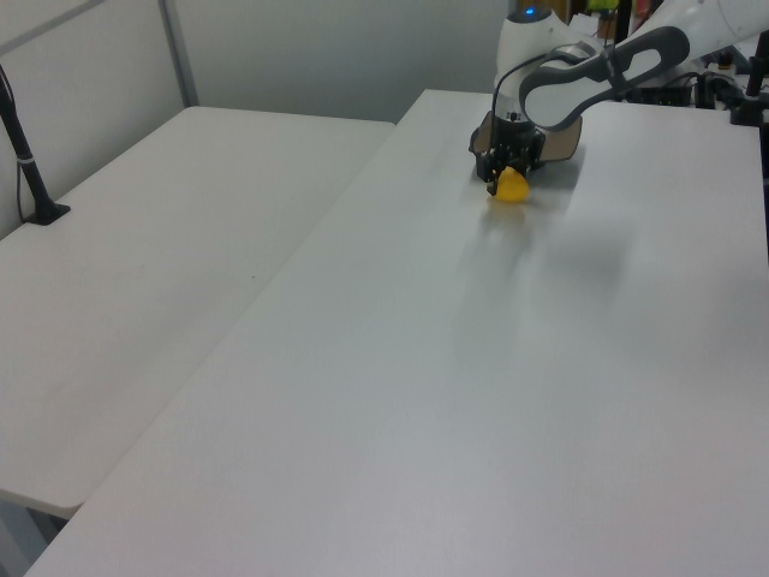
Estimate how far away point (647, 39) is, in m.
0.995
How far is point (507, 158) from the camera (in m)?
1.338
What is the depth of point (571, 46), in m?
1.145
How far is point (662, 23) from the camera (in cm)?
99.0
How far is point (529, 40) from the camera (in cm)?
115.0
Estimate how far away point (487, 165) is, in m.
1.332
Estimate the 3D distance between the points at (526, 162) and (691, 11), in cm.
45.5
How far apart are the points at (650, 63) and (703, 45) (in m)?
0.070
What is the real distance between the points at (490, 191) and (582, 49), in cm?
33.5
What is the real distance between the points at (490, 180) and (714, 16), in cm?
49.9
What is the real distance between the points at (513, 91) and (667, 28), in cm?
28.9
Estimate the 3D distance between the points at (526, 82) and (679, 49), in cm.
22.4
